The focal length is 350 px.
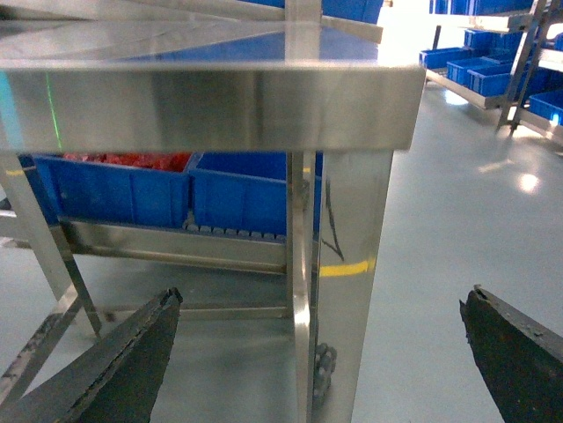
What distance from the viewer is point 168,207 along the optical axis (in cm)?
86.7

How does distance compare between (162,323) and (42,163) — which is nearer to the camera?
(162,323)

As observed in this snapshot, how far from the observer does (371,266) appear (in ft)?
0.77

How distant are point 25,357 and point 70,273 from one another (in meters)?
0.18

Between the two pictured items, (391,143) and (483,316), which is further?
(391,143)

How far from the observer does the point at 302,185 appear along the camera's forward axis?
2.468 feet

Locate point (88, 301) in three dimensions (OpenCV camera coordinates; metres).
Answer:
(-0.510, 0.213, 0.904)

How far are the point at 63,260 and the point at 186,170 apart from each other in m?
0.34

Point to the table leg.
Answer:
(347, 281)

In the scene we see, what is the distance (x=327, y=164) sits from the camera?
0.625 feet

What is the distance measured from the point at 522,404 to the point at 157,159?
0.93 m

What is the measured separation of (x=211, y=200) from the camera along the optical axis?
897mm

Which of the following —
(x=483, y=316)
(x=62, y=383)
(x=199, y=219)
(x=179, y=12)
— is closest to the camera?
(x=62, y=383)

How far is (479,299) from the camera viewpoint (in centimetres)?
9.2

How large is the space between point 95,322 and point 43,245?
13.12 inches

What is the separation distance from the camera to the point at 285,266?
964 millimetres

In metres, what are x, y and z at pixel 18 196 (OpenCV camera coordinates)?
(-0.508, -0.044, 0.664)

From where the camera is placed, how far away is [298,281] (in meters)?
0.91
